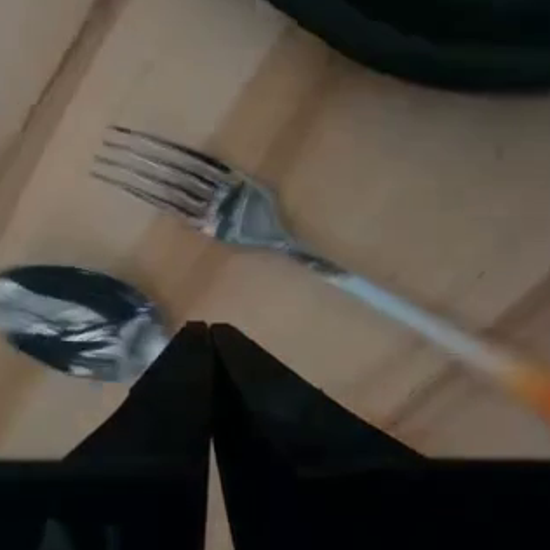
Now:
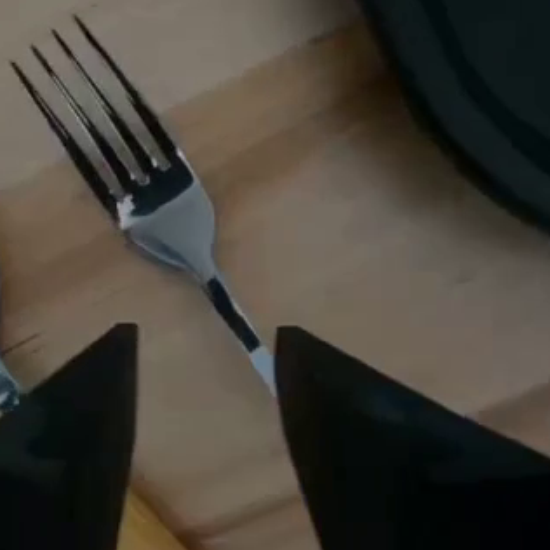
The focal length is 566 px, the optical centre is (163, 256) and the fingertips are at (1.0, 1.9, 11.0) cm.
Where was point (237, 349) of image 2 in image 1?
[333, 286]
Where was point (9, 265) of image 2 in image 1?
[158, 292]
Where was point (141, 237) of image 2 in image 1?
[231, 237]
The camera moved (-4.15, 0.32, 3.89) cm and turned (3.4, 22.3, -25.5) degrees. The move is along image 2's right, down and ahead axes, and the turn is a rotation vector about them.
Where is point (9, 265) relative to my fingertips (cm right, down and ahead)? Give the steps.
Same point in image 1: (158, 292)
Lens distortion: small
With the camera's turn undone = (158, 292) rotated by (-3.4, -22.3, 25.5) degrees = (-93, 272)
Disparity in x = -93 - 9 = -102 px
Pixels from centre = -93 - 163 = -256 px
Depth = (focal length * move right - pixels from centre * move ahead) / disparity = (566 * (-4.15) - (-256) * 3.89) / (-102) = (-2348.9 - (-995.84)) / (-102) = -1353.06 / (-102) = 13.3 cm
Right of the camera = (x - centre x) * depth / focal length = (9 - 163) * 13.3 / 566 = -3.6 cm
Down from the camera = (y - centre y) * depth / focal length = (265 - 256) * 13.3 / 566 = 0.2 cm
From the fingertips = (right, down, depth) - fingertips = (-3.6, 0.2, 13.3) - (1.0, 1.9, 11.0) = (-4.6, -1.7, 2.3) cm
Between the fingers? no
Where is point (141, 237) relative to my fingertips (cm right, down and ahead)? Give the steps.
Same point in image 1: (231, 237)
Lens distortion: small
With the camera's turn undone = (231, 237) rotated by (-3.4, -22.3, 25.5) degrees = (8, 252)
Disparity in x = 8 - 141 = -133 px
Pixels from centre = 8 - 163 = -155 px
Depth = (focal length * move right - pixels from centre * move ahead) / disparity = (566 * (-4.15) - (-155) * 3.89) / (-133) = (-2348.9 - (-602.95)) / (-133) = -1745.95 / (-133) = 13.1 cm
Right of the camera = (x - centre x) * depth / focal length = (141 - 163) * 13.1 / 566 = -0.5 cm
Down from the camera = (y - centre y) * depth / focal length = (237 - 256) * 13.1 / 566 = -0.4 cm
From the fingertips = (right, down, depth) - fingertips = (-0.5, -0.4, 13.1) - (1.0, 1.9, 11.0) = (-1.5, -2.3, 2.1) cm
Between the fingers? no
